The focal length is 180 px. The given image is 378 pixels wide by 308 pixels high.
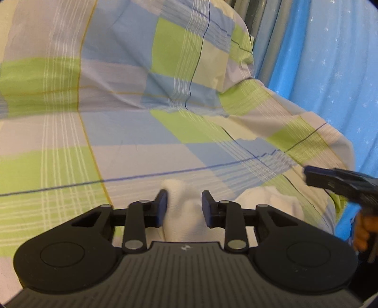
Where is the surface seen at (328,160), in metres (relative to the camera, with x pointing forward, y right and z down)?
(0.415, 0.447, 0.029)

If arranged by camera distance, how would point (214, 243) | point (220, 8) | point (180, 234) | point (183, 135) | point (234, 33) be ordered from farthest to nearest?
point (234, 33) > point (220, 8) > point (183, 135) > point (180, 234) > point (214, 243)

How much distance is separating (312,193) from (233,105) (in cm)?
41.8

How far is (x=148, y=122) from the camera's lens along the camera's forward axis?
36.4cm

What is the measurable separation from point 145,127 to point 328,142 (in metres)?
0.541

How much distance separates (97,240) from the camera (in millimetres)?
58

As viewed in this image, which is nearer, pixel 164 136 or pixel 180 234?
pixel 180 234

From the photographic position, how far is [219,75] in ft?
1.899

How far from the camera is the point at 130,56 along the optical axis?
0.326 m

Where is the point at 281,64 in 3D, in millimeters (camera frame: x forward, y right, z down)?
(671, 453, -407)

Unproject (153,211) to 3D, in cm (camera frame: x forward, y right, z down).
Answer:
(10.1, -2.0, 3.6)

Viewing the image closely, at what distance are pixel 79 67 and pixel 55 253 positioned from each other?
1.073 feet

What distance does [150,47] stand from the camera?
1.147ft

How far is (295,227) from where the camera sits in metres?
0.064

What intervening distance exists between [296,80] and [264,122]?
1.041ft

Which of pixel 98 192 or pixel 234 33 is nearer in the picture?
pixel 98 192

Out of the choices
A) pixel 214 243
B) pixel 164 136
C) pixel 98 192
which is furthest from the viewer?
pixel 164 136

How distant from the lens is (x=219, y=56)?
0.533 metres

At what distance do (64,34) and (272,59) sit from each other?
763 millimetres

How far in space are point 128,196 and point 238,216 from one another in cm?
13.6

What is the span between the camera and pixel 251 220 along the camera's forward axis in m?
0.090

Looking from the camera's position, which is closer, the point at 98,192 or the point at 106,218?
the point at 106,218

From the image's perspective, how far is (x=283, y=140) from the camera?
515 mm
